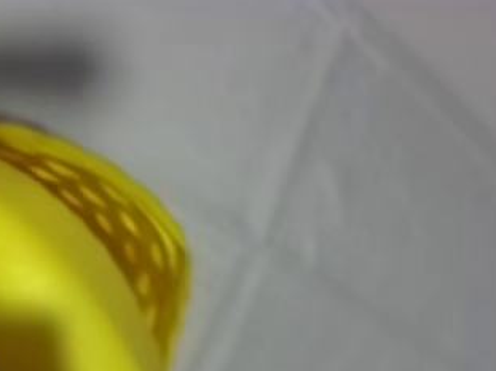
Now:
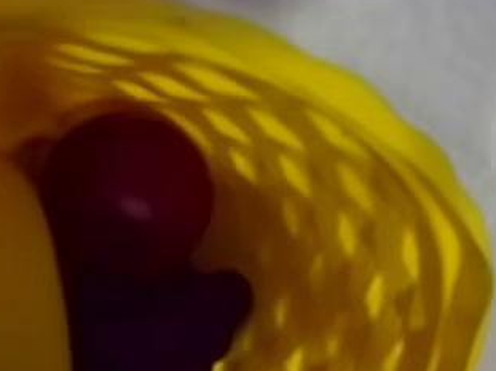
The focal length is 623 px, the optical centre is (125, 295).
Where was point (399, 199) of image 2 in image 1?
[144, 230]
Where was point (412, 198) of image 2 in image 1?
[148, 227]
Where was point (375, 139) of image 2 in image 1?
[120, 195]
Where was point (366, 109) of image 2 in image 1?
[112, 180]
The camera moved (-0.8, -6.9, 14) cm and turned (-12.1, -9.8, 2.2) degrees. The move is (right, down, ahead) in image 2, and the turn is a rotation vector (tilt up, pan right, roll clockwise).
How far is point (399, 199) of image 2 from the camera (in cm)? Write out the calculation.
Same point in image 1: (144, 230)
Lens distortion: too large to triangulate
Depth by eye ~ 13.1 cm
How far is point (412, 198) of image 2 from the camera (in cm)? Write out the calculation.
Same point in image 1: (148, 227)
Lens distortion: too large to triangulate
Depth by eye ~ 12.5 cm
